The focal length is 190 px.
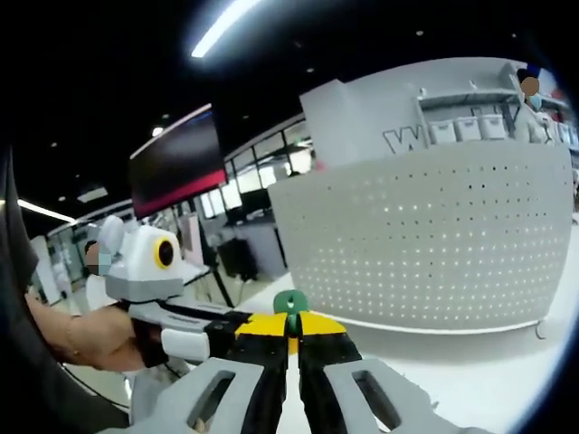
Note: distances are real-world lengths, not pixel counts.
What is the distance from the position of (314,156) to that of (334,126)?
57.2 cm

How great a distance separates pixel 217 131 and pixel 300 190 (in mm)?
458

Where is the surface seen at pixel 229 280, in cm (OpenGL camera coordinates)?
(-100.4, -90.5, -281.7)

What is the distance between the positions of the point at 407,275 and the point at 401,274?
0.013 m

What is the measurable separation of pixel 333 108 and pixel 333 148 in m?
0.652

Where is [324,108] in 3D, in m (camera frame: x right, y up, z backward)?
(0.477, 1.748, -2.523)

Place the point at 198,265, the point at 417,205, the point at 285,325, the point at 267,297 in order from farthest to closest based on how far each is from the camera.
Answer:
the point at 198,265, the point at 267,297, the point at 417,205, the point at 285,325

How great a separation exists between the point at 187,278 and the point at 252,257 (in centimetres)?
208.0

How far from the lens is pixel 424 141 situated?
75.86 inches

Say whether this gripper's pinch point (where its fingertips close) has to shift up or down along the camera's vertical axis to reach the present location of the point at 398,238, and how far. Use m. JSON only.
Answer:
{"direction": "up", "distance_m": 0.029}

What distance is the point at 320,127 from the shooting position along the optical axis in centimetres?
264.7

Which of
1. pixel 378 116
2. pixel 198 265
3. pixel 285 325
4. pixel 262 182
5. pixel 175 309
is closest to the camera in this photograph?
pixel 285 325

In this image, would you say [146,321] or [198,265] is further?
[198,265]

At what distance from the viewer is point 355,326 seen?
1.329 feet

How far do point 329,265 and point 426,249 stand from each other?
213 mm

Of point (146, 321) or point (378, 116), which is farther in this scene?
point (378, 116)

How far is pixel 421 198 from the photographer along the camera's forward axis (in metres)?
0.257

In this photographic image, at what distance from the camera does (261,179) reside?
15.272 ft

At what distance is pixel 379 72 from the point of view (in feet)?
6.303

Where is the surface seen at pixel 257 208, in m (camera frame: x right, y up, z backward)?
(-0.553, 0.234, -2.941)

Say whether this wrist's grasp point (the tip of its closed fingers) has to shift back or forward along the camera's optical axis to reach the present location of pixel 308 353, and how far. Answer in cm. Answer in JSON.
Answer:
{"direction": "back", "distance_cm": 6.3}

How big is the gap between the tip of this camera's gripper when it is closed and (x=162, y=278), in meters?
0.122

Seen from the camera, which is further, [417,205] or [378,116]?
[378,116]

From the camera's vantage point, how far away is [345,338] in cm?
7.3

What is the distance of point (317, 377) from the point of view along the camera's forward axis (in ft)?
0.165

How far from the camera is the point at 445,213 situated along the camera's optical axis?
0.235 m

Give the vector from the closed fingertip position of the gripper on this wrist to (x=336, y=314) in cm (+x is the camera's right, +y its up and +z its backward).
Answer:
(10.2, -17.9, -32.0)
